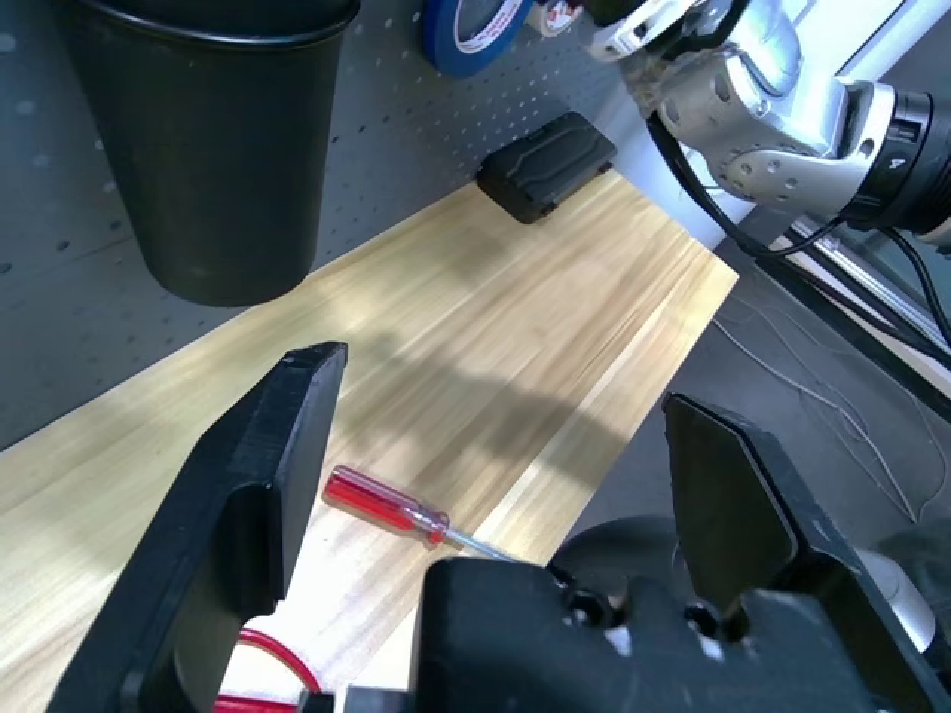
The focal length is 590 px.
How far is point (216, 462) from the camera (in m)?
0.079
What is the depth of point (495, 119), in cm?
53.8
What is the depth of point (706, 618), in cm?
6.9
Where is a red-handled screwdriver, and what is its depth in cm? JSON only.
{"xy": [351, 489], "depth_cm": 38.5}
